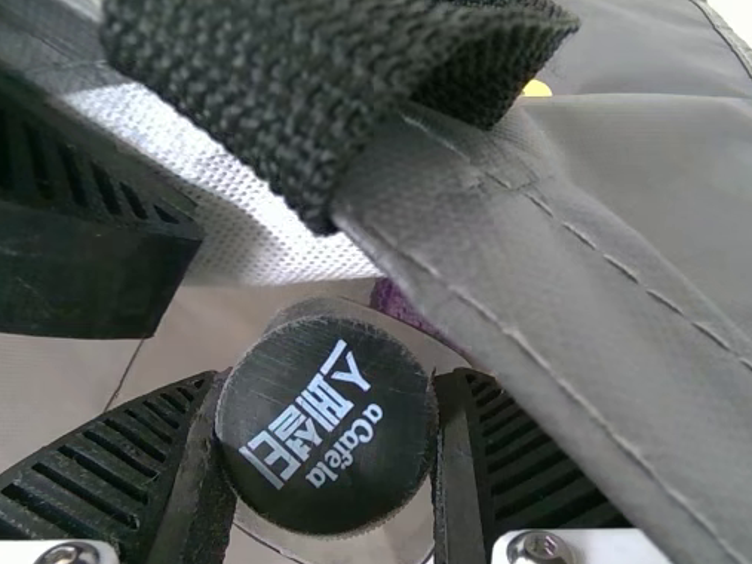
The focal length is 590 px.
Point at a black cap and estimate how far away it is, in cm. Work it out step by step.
Pixel: (325, 420)
Edges: (217, 425), (436, 425)
Size in pixels = 436 − 217 = 219 px
Physical size ≈ 3.7 cm
Depth = focal length × physical size / size in pixels = 590 × 3.7 / 219 = 10.0 cm
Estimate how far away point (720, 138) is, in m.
0.35
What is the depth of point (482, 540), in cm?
7.3
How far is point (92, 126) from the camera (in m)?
0.09
